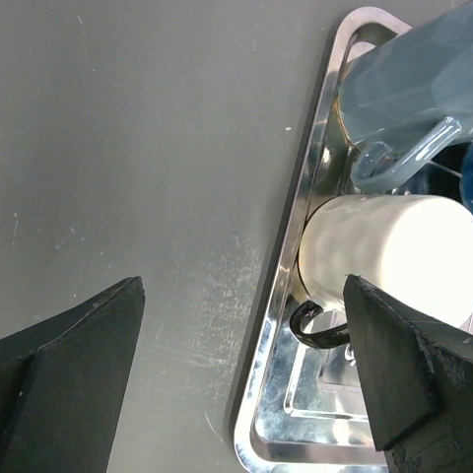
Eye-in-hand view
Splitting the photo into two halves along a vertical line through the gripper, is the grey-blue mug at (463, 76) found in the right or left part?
Right
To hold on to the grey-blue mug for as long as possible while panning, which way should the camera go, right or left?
Right
